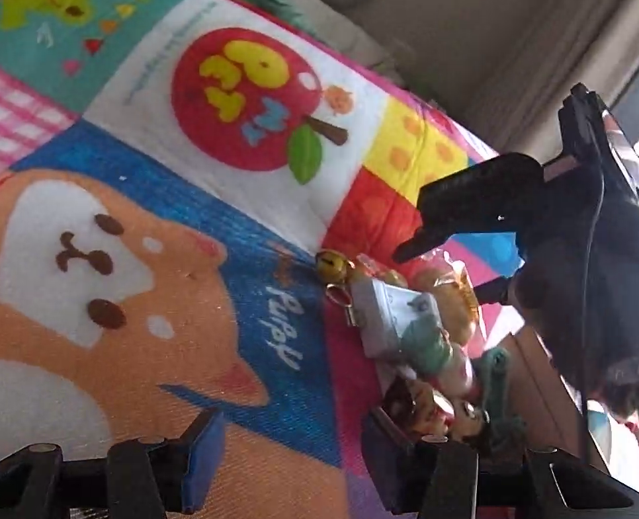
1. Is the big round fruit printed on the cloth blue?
No, the printed fruit is red.
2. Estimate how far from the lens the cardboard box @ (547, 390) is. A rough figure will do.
11 inches
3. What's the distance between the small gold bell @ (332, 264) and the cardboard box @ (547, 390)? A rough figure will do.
7 inches
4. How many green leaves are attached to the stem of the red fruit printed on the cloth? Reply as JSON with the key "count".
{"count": 1}
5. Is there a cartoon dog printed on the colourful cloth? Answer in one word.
Yes
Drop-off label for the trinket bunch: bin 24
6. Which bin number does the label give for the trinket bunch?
Bin 24
